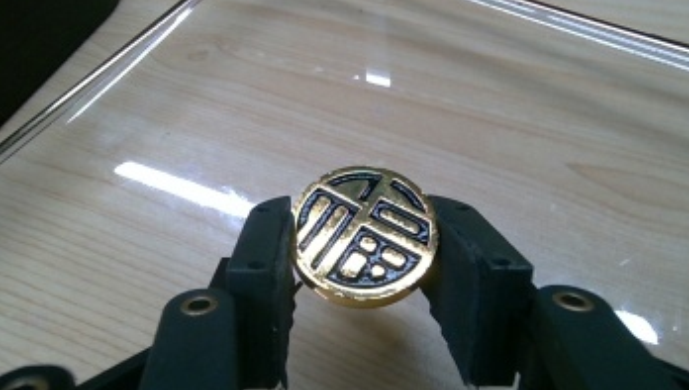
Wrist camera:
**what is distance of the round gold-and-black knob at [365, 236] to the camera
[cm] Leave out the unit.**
9.1

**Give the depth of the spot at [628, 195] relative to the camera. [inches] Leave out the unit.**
6.0

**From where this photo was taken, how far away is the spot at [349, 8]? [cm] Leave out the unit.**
20.6

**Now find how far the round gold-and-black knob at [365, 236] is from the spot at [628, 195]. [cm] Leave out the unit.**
11.2

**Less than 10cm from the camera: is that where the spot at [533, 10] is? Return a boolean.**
false

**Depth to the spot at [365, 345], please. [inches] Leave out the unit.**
5.0

